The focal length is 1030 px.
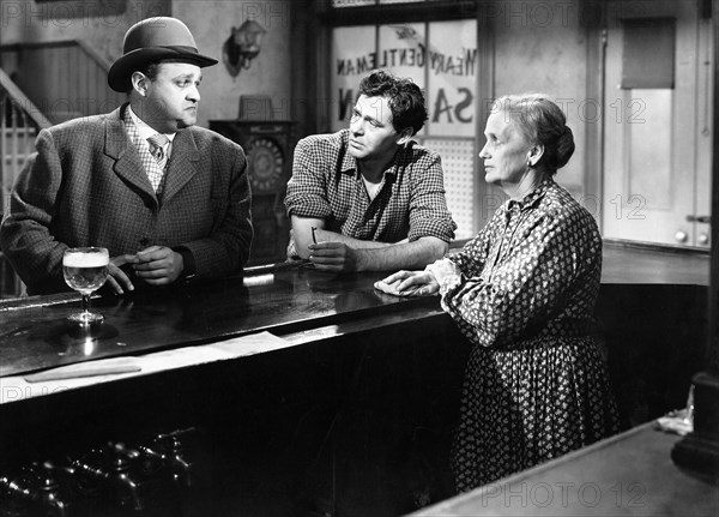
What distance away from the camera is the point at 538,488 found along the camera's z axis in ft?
5.24

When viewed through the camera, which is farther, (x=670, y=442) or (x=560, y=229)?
(x=560, y=229)

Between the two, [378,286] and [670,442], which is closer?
[670,442]

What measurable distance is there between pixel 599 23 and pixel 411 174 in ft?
9.52

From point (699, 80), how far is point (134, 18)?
4192 mm

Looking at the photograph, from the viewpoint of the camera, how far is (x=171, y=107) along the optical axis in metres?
3.46

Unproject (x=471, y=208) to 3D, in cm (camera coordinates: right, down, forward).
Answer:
(78, -35, 720)

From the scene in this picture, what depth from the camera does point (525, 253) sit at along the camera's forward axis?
9.24 feet

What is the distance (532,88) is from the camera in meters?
6.72

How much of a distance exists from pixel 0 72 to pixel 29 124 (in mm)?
515

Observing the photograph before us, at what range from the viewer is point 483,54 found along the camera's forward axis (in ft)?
22.8

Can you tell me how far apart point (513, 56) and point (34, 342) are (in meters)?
4.91

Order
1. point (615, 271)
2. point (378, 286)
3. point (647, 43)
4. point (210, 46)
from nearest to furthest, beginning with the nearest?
point (378, 286), point (615, 271), point (647, 43), point (210, 46)

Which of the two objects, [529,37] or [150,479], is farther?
[529,37]

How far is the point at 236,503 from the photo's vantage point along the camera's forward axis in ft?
9.59

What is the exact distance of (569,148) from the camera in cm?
299

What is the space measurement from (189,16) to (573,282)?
5150mm

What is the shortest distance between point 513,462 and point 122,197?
5.15 feet

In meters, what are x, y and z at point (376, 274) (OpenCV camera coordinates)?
(0.06, 0.05, 3.62)

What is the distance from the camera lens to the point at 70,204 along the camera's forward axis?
3459 mm

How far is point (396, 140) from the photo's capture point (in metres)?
3.87

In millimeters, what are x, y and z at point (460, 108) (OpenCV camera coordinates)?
(724, -1070, 7359)

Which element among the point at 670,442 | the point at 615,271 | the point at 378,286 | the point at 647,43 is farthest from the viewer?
the point at 647,43
